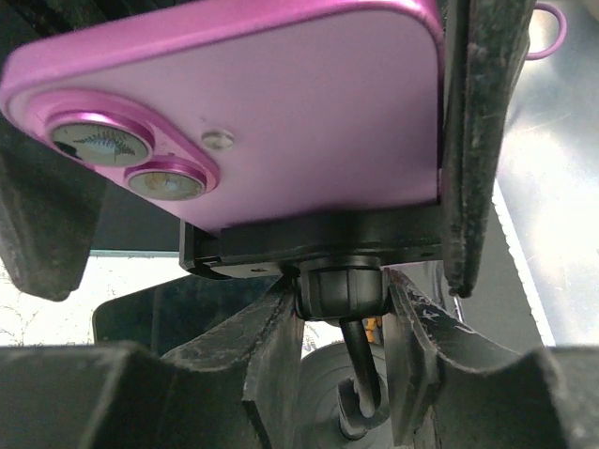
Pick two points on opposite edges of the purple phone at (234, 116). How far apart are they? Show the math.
Actual span ~ 6.8 cm
Opposite edges: (5, 116), (438, 116)
Apparent span = 438 - 5 = 433 px
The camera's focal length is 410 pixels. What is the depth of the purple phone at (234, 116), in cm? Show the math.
Distance from the camera = focal length * actual span / apparent span = 410 * 6.8 / 433 = 6.4 cm
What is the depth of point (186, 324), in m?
0.298
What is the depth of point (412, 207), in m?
0.104
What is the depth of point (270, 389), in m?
0.085
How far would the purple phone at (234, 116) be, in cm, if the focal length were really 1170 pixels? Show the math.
Distance from the camera = focal length * actual span / apparent span = 1170 * 6.8 / 433 = 18.4 cm
